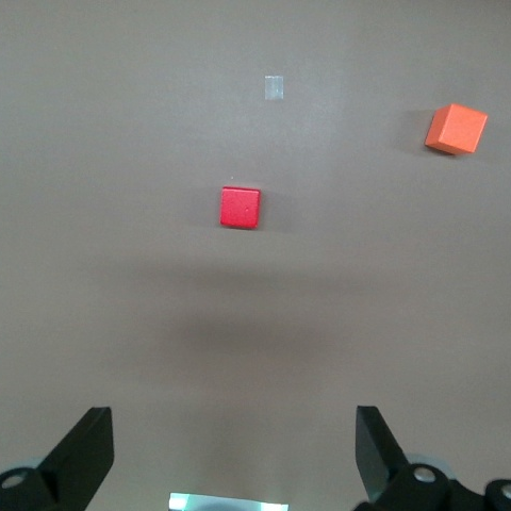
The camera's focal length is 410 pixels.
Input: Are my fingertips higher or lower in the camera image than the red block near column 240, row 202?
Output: The fingertips are lower in the camera image.
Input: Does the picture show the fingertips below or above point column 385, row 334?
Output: The fingertips appear below point column 385, row 334 in the picture.
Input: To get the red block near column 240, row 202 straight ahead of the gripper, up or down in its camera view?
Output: Up, toward the red block near column 240, row 202.
